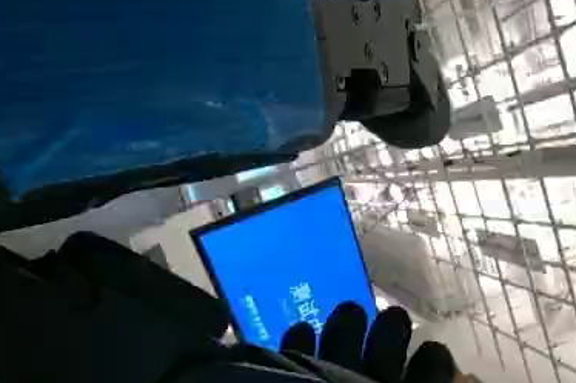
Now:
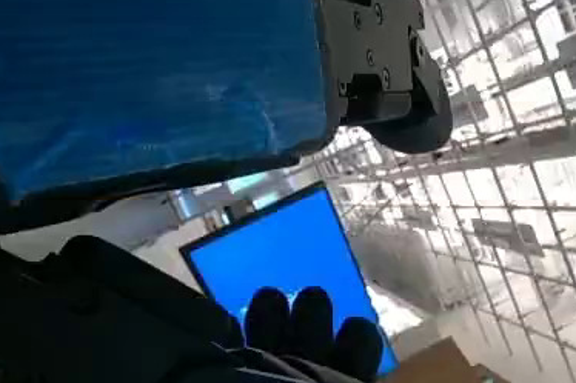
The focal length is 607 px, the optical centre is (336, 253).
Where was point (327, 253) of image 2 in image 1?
[336, 249]
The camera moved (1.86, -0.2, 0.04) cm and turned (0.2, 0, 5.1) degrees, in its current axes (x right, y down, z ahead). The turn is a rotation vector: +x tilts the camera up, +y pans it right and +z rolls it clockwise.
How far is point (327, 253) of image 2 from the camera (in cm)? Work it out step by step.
In image 1: (336, 249)
Lens distortion: small
With the camera's turn undone = (336, 249) rotated by (-0.2, 0, -5.1) degrees = (336, 251)
Shift in x = 336 - 327 = 9 px, too small to triangulate
Depth ≈ 126.2 cm
